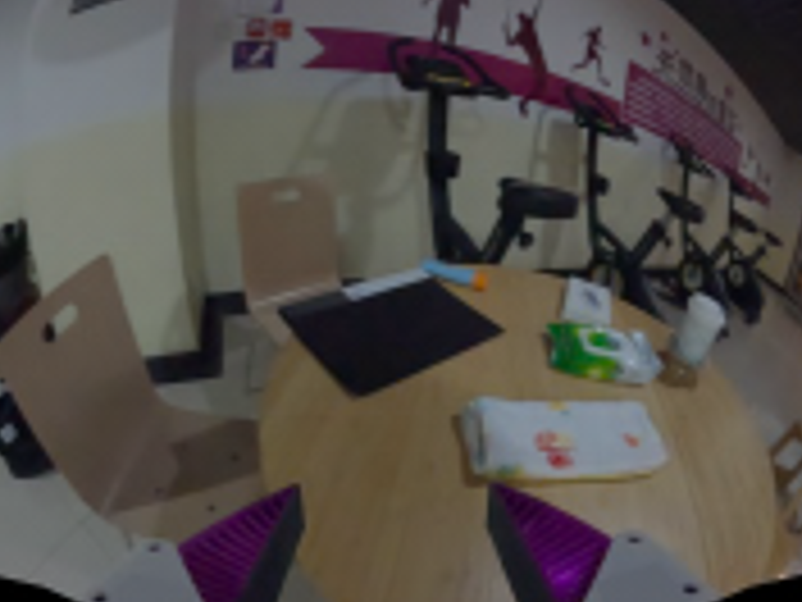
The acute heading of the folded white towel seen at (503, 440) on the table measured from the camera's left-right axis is 0 degrees.
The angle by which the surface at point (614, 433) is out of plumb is 88 degrees.
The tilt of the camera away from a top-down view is 61 degrees.
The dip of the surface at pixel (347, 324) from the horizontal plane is 3 degrees.
